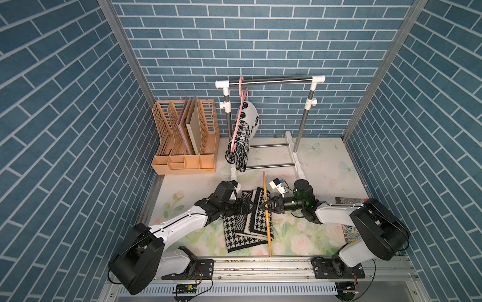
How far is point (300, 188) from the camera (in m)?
0.70
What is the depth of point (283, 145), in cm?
116.6
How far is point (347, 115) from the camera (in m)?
1.14
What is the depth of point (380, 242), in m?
0.44
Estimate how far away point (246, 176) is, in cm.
104.7
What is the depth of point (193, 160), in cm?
103.0
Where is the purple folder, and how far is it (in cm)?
(184, 131), 91.9 cm
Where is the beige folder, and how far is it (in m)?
(193, 126), 0.894 m
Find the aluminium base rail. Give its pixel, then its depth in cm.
(383, 281), 74.4 cm
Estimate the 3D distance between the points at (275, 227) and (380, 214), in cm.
47.3
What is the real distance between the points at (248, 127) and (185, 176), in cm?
46.4
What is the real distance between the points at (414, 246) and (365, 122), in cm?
64.1
